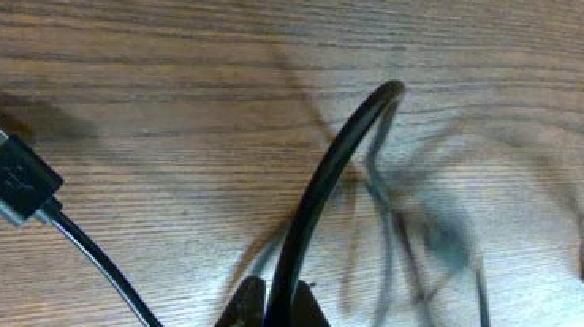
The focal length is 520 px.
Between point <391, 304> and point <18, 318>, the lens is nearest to point <18, 318>.
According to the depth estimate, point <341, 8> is 14.8 cm from the camera.
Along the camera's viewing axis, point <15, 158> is 11.9 cm out.
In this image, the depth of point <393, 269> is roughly 22.5 cm.
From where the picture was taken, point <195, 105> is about 14.1 cm away.
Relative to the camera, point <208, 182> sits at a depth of 15.6 cm.
